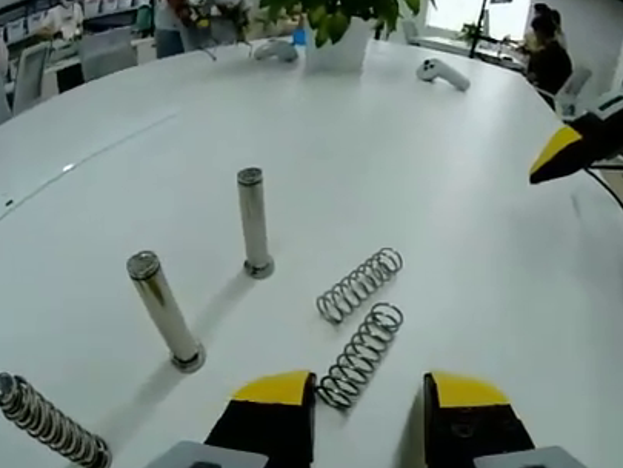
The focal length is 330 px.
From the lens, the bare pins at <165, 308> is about 10.5cm away.
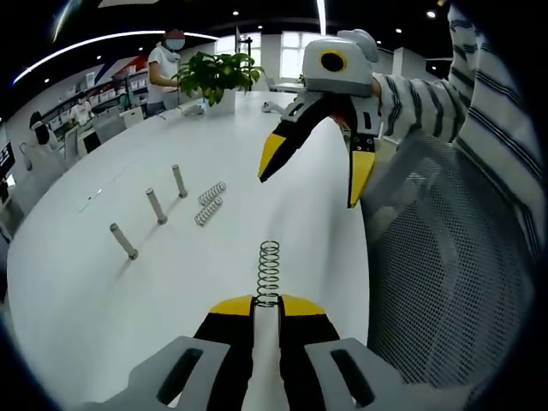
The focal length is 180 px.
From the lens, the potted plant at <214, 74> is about 55.2cm away.
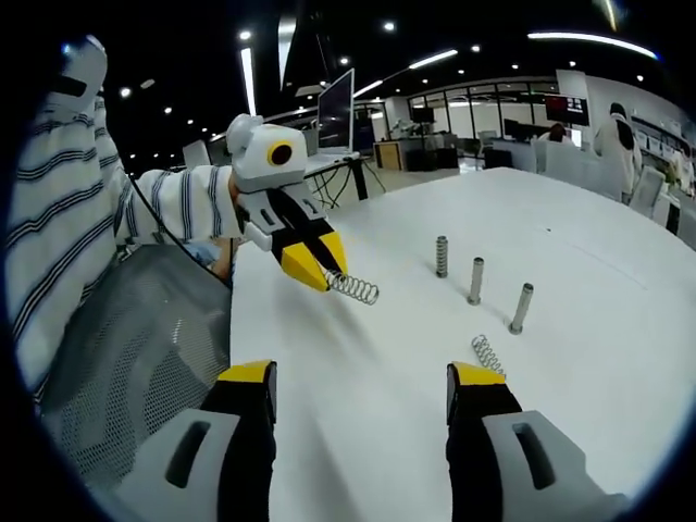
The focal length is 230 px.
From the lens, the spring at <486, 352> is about 18.2cm away.
